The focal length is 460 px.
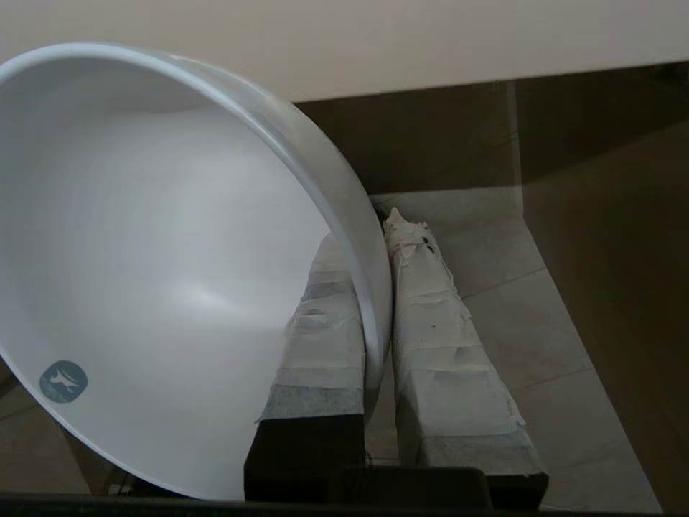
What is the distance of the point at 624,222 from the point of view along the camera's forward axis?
1.359 feet

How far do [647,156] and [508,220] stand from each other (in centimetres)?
78.9

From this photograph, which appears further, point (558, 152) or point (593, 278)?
point (558, 152)

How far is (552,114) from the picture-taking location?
64.2 cm

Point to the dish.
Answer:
(147,273)

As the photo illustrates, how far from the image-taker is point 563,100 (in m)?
0.577

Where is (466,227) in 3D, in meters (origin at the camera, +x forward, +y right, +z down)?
(1.143, 0.300, -0.077)

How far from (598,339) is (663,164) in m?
0.298

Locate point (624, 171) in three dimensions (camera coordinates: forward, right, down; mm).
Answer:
(399, 242, -75)

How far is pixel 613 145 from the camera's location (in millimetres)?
415

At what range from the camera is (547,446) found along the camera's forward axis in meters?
1.393

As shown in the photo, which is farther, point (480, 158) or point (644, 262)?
point (480, 158)

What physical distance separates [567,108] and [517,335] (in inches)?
31.98

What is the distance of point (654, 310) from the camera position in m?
0.370

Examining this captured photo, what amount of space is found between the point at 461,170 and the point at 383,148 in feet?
0.626

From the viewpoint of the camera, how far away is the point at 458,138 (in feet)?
3.463

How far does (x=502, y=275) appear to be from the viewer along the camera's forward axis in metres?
1.182

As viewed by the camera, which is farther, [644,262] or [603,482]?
[603,482]
